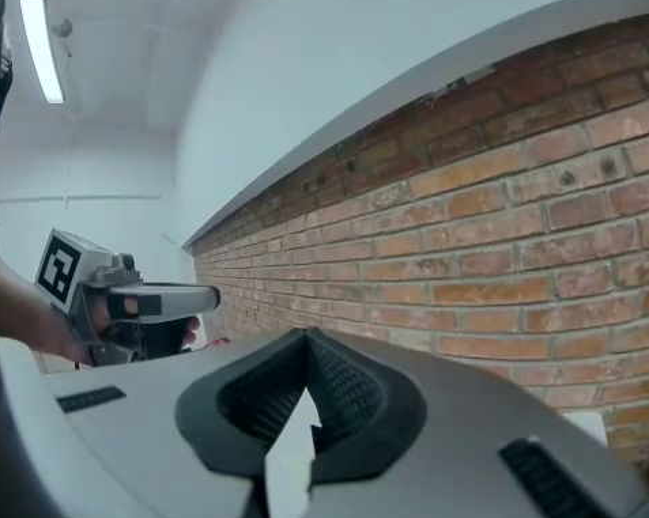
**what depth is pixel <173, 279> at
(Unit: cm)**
224 centimetres.

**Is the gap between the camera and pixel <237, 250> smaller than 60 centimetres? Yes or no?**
No.

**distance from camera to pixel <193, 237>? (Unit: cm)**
162 centimetres.

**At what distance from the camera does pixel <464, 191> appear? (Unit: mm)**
354 millimetres.

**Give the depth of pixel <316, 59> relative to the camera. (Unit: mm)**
354 millimetres.

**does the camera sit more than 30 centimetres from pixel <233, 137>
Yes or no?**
Yes.

